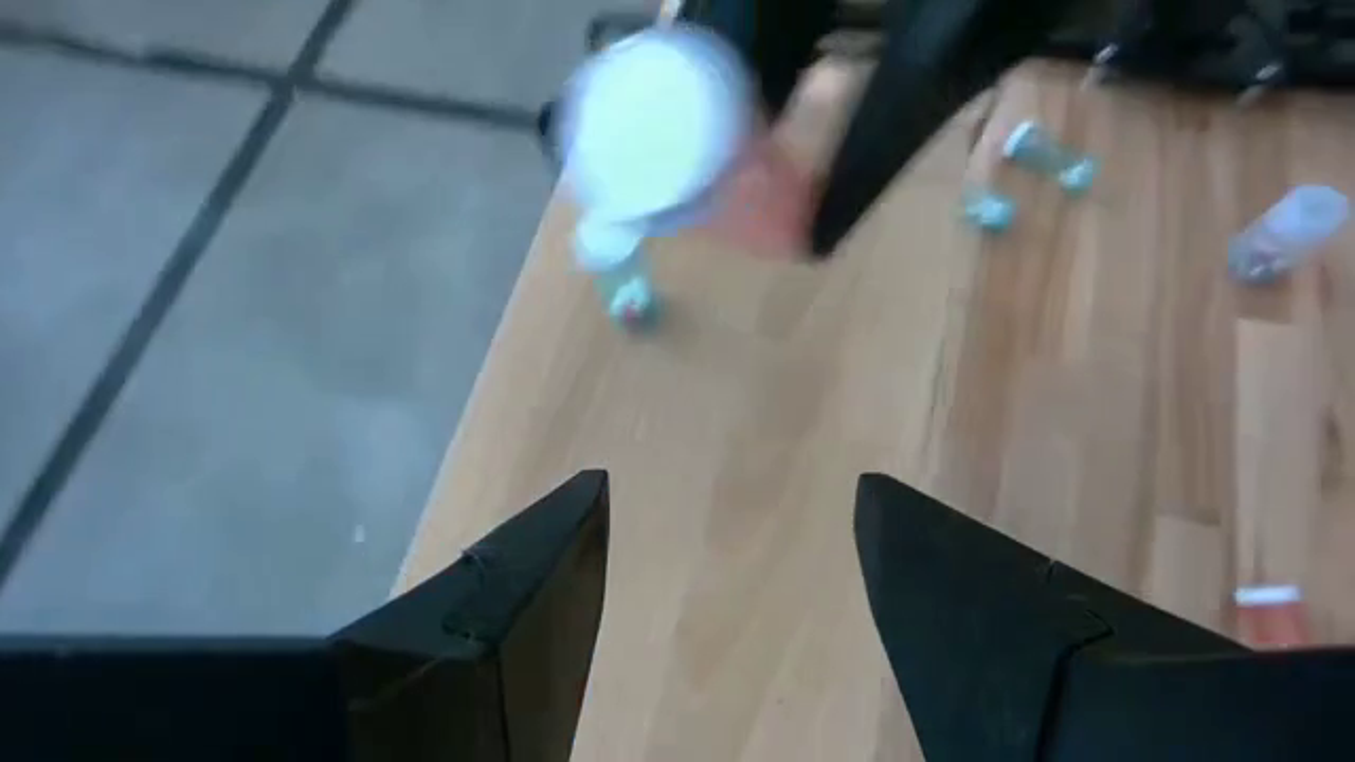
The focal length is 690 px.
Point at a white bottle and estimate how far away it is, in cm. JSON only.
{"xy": [1301, 223], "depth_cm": 40.1}
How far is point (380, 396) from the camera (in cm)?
139.3
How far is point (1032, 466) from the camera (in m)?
0.416
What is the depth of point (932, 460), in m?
0.424
